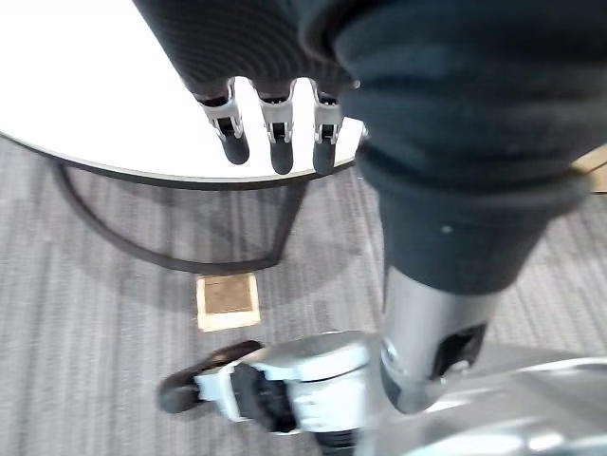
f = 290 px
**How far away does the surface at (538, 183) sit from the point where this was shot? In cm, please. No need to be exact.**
6

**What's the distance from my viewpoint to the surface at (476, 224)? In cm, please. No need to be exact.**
6

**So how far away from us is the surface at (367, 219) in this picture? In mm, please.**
749

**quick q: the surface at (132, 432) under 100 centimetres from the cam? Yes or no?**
yes

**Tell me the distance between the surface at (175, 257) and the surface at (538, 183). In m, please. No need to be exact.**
0.67

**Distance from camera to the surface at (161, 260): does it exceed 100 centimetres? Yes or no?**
no

